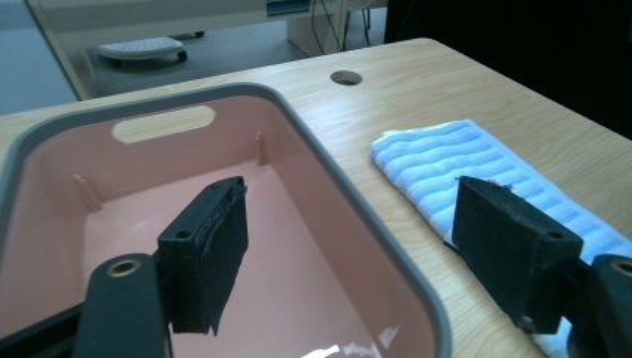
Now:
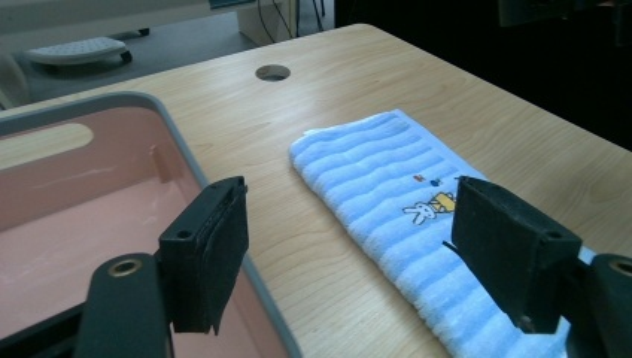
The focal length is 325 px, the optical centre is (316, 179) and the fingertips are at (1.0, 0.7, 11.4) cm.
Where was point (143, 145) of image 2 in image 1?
[252, 130]
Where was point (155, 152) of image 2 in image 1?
[260, 138]
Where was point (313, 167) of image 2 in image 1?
[396, 164]
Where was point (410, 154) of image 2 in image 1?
[483, 160]
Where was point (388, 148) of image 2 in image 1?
[462, 153]
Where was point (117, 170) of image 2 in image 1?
[223, 151]
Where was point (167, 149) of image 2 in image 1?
[273, 136]
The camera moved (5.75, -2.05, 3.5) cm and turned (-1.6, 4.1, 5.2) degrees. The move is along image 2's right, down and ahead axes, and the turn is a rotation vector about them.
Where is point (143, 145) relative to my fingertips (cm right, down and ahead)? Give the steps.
Same point in image 1: (252, 130)
Lens distortion: small
Without the rotation = (252, 130) rotated by (1.6, -4.1, -5.2) degrees = (222, 127)
Shift in x = 222 − 143 = 79 px
Pixels from centre = 222 − 316 = -94 px
Depth = (focal length × move right − pixels from centre × move ahead) ÷ shift = (325 × 5.75 − (-94) × 3.5) ÷ 79 = (1868.75 − (-329)) ÷ 79 = 2197.75 ÷ 79 = 27.8 cm
Right of the camera = (x − centre x) × depth ÷ focal length = (143 − 316) × 27.8 ÷ 325 = -14.8 cm
Down from the camera = (y − centre y) × depth ÷ focal length = (145 − 179) × 27.8 ÷ 325 = -2.9 cm
Offset = (right, down, depth) − fingertips = (-14.8, -2.9, 27.8) − (1.0, 0.7, 11.4) = (-15.8, -3.6, 16.4) cm
Would the fingertips close on that exact spot? no
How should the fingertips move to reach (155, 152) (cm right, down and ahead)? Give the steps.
Same point in image 1: (260, 138)
Lens distortion: small
Without the rotation = (260, 138) rotated by (1.6, -4.1, -5.2) degrees = (231, 134)
Shift in x = 231 − 155 = 76 px
Pixels from centre = 231 − 316 = -85 px
Depth = (focal length × move right − pixels from centre × move ahead) ÷ shift = (325 × 5.75 − (-85) × 3.5) ÷ 76 = (1868.75 − (-297.5)) ÷ 76 = 2166.25 ÷ 76 = 28.5 cm
Right of the camera ≈ -14.2 cm
Down from the camera ≈ -2.3 cm
Offset = (right, down, depth) − fingertips = (-14.2, -2.3, 28.5) − (1.0, 0.7, 11.4) = (-15.2, -3.0, 17.1) cm
Would the fingertips close on that exact spot? no
